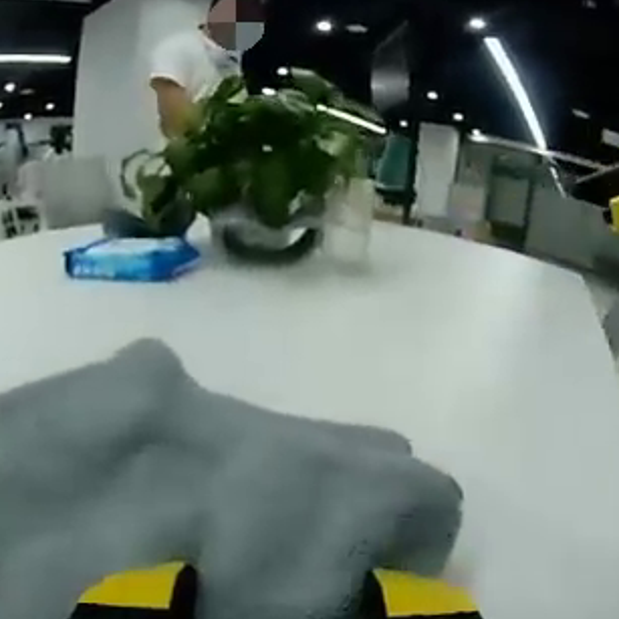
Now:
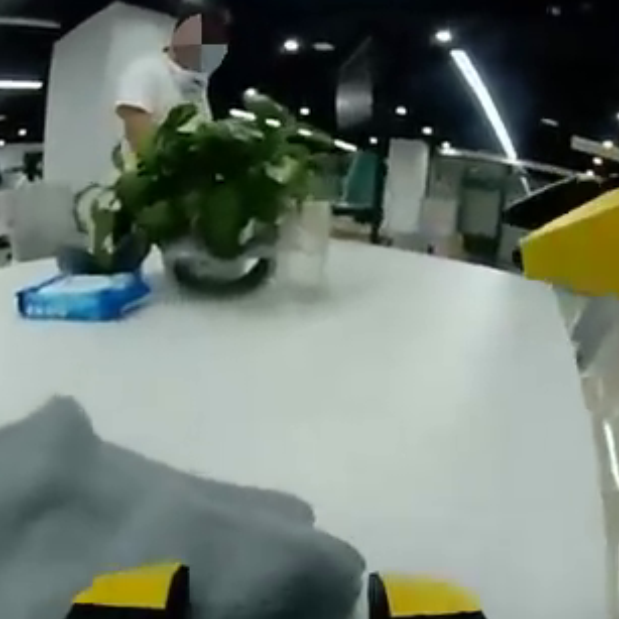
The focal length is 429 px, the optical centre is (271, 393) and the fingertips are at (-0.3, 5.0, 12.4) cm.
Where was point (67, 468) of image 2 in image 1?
[163, 405]
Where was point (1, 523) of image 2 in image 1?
[89, 462]
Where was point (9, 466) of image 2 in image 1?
[98, 403]
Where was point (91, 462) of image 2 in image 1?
[186, 401]
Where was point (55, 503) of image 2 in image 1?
[151, 440]
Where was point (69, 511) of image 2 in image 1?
[168, 448]
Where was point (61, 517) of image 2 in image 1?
[159, 454]
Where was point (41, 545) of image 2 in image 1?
[138, 484]
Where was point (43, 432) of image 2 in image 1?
[135, 370]
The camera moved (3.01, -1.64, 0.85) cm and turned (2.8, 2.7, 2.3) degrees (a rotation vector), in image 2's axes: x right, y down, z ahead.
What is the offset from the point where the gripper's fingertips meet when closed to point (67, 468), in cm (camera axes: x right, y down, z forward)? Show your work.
Same point in image 1: (163, 405)
Lens distortion: too large to triangulate
Estimated depth ≈ 16.0 cm
Right of the camera ≈ -8.4 cm
Down from the camera ≈ 3.1 cm
From the fingertips = (right, down, depth) - fingertips = (-8.4, 3.1, 16.0) - (-0.3, 5.0, 12.4) = (-8.1, -1.9, 3.6) cm
Between the fingers? no
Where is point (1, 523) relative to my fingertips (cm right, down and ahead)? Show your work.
Same point in image 1: (89, 462)
Lens distortion: too large to triangulate
Estimated depth ≈ 13.2 cm
Right of the camera ≈ -10.1 cm
Down from the camera ≈ 4.9 cm
From the fingertips = (right, down, depth) - fingertips = (-10.1, 4.9, 13.2) - (-0.3, 5.0, 12.4) = (-9.8, -0.1, 0.8) cm
Between the fingers? no
